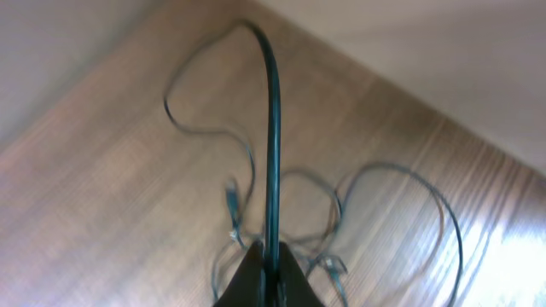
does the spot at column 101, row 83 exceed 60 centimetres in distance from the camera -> no
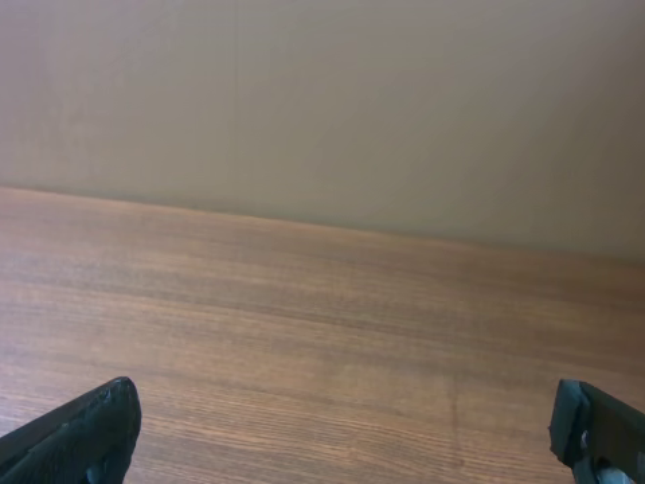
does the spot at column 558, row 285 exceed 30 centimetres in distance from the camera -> yes
